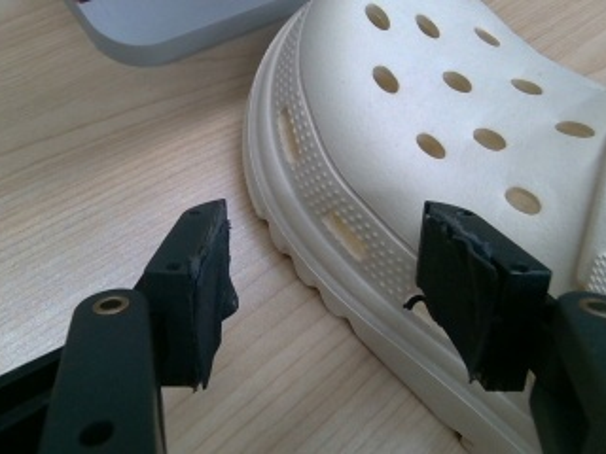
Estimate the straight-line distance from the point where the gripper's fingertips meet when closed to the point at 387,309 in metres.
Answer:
0.039

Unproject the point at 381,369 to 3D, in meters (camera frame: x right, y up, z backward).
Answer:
(0.029, -0.054, -0.155)

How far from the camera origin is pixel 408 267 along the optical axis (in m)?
0.119

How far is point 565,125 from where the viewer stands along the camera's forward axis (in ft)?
0.374

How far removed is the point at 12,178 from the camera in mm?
142

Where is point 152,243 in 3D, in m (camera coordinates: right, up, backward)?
(-0.055, -0.006, -0.149)

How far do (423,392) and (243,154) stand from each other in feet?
0.360

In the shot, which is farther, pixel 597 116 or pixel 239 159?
pixel 239 159

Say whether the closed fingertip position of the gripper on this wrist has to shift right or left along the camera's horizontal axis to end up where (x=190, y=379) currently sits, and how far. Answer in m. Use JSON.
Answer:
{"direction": "left", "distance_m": 0.026}

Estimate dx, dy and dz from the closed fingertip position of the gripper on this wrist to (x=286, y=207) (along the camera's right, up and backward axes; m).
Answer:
(-0.010, 0.009, -0.030)

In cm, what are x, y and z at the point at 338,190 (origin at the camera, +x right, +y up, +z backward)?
(1.0, 1.1, -12.5)

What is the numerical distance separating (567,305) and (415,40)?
93 mm

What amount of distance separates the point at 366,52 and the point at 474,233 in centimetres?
7.1

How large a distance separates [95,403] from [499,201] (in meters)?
0.101

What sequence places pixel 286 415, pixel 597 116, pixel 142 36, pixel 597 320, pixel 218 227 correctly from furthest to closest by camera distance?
pixel 142 36 > pixel 286 415 > pixel 597 116 > pixel 218 227 > pixel 597 320

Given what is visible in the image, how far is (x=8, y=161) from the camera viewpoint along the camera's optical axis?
144 millimetres

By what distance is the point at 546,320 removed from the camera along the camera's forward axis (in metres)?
0.072

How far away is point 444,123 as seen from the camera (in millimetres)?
119

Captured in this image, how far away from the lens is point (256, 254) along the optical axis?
0.158 meters

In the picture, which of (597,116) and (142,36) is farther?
(142,36)

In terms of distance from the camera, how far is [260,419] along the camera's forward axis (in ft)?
0.453

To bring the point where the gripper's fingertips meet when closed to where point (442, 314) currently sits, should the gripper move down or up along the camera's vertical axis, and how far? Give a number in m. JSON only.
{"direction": "down", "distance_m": 0.017}

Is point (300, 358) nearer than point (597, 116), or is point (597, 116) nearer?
point (597, 116)

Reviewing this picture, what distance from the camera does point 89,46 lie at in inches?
6.67

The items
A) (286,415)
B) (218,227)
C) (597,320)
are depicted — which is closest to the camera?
(597,320)

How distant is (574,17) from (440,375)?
26.2 cm

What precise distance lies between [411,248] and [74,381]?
0.276 ft
